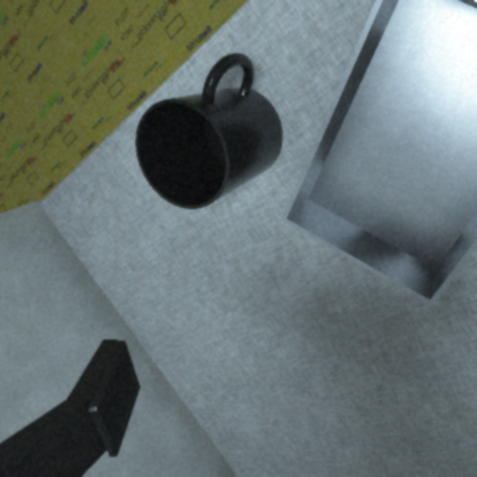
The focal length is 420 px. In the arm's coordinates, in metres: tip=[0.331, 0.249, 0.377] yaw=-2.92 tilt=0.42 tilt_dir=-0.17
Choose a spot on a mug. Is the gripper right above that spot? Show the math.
Mug: at (196, 149)
Spot straight below the gripper: (424, 148)
Gap right in the image ≈ -0.217 m
Gap up in the image ≈ -0.012 m
Image right, in the arm's axes = (cos(yaw), sin(yaw)) = (cos(-2.92), sin(-2.92)) = (-0.976, -0.220)
Image up, in the arm's axes = (-sin(yaw), cos(yaw)) = (0.220, -0.976)
Move = gap right × image right + gap up × image up = -0.217 × (-0.976, -0.220) + (-0.012) × (0.220, -0.976) = (0.209, 0.059) m
New position = tip + move = (0.331, 0.249) + (0.209, 0.059) = (0.540, 0.308) m
Distance to move = √(0.209² + 0.059²) = 0.217 m
Lined up (within 0.02 m)? 0.217 ≥ 0.02, so no
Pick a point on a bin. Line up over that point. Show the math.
Bin: at (439, 134)
Spot straight below the gripper: (424, 148)
Gap right in the image ≈ 0.010 m
Gap up in the image ≈ 0.012 m
Image right, in the arm's axes = (cos(yaw), sin(yaw)) = (cos(-2.92), sin(-2.92)) = (-0.976, -0.220)
Image up, in the arm's axes = (-sin(yaw), cos(yaw)) = (0.220, -0.976)
Move = gap right × image right + gap up × image up = 0.010 × (-0.976, -0.220) + 0.012 × (0.220, -0.976) = (-0.007, -0.014) m
New position = tip + move = (0.331, 0.249) + (-0.007, -0.014) = (0.324, 0.235) m
Distance to move = √((-0.007)² + (-0.014)²) = 0.016 m
Lined up already (within 0.02 m)? 0.016 < 0.02, so yes
